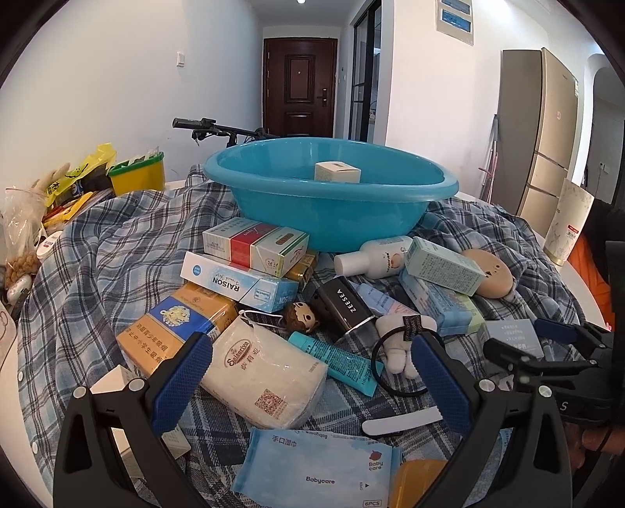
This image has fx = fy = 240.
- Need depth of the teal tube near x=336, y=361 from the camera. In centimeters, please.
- Approx. 15.3 cm
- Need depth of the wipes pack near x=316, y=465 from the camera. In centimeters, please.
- Approx. 8.8 cm
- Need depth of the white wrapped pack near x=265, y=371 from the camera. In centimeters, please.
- Approx. 13.4 cm
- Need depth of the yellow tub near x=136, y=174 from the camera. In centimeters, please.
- Approx. 38.9 cm
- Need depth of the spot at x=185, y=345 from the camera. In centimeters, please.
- Approx. 8.6 cm
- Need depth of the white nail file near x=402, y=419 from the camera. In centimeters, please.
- Approx. 12.4 cm
